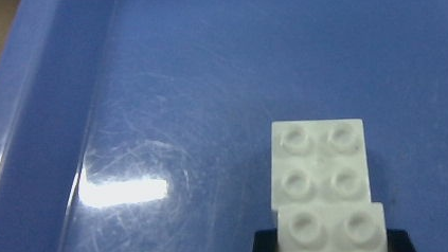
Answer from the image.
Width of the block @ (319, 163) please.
1.3 inches
